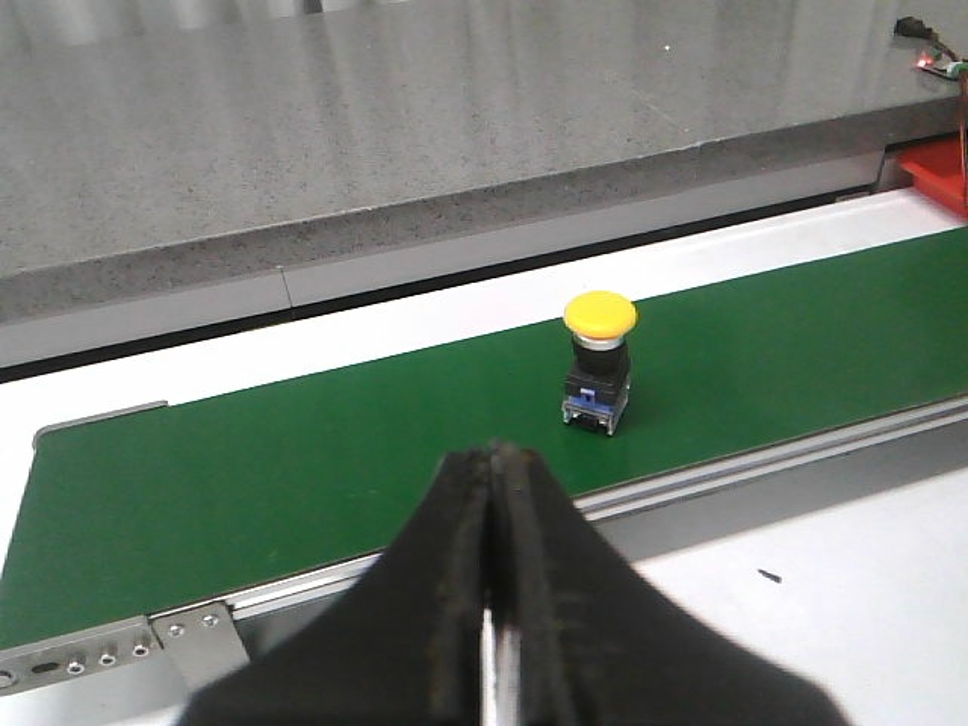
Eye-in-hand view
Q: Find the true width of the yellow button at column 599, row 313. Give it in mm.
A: Around 36 millimeters, I'd say.
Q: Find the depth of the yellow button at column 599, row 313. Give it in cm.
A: Approximately 38 centimeters.
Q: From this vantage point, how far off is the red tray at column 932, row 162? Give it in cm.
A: Looks like 75 centimeters.
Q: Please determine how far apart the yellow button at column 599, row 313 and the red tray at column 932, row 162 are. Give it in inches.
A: Roughly 22 inches.
